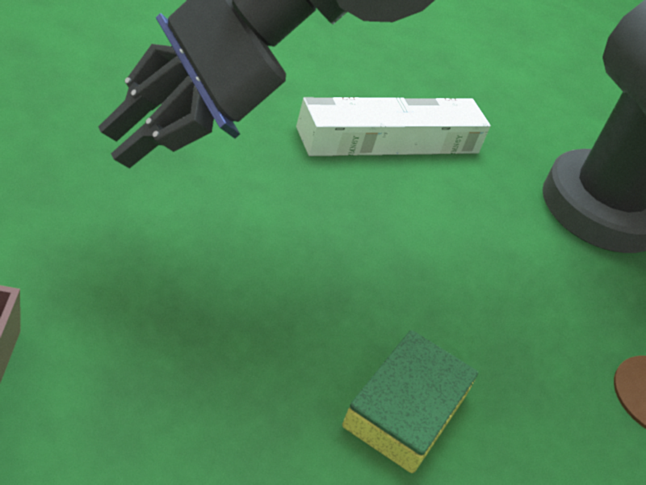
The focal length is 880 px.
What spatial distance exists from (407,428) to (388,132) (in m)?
0.374

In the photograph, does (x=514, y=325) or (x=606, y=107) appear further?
(x=606, y=107)

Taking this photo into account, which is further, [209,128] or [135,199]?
[135,199]

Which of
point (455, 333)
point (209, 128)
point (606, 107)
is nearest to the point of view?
point (209, 128)

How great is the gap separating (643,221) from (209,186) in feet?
1.472

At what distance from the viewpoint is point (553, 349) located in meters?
0.805

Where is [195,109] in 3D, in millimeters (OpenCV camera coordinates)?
(-94, -99, 656)

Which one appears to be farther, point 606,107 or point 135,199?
point 606,107

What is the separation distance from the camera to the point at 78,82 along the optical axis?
0.933 m

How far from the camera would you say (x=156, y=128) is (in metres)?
0.672

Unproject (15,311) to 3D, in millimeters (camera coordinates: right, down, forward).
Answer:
(-228, 51, 657)

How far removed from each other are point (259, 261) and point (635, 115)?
1.291 feet

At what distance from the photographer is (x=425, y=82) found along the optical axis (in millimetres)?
1088

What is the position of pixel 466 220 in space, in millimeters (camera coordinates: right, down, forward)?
(148, -23, 912)

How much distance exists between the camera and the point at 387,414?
0.671 meters

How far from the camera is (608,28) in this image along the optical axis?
4.309 ft

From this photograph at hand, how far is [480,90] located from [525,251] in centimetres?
28.7

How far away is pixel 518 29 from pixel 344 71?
1.057 feet

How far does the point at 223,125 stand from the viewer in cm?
64.1

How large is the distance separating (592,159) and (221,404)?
0.485 meters

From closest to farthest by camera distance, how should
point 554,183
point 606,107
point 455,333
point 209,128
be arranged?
point 209,128, point 455,333, point 554,183, point 606,107

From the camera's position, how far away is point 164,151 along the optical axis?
88.3cm

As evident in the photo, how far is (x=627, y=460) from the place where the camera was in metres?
0.731
